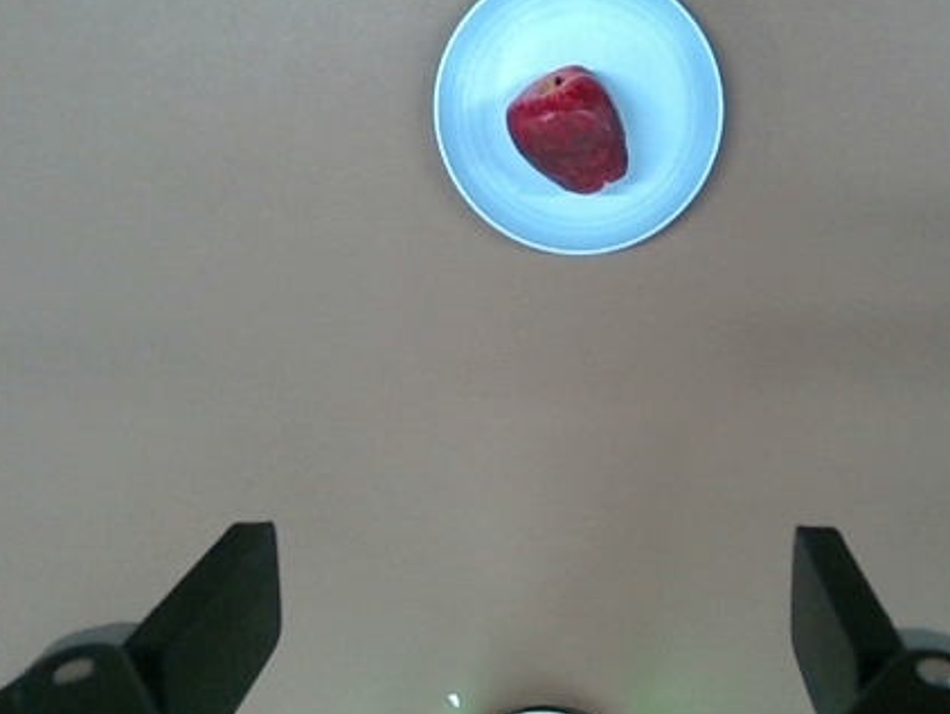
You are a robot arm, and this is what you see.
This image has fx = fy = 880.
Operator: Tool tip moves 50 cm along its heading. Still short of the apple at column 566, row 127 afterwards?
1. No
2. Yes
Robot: 1
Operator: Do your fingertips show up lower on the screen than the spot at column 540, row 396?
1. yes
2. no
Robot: 1
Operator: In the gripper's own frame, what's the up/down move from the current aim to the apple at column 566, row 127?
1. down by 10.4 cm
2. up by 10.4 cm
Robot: 2
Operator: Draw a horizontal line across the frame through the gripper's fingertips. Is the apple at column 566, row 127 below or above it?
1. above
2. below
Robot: 1
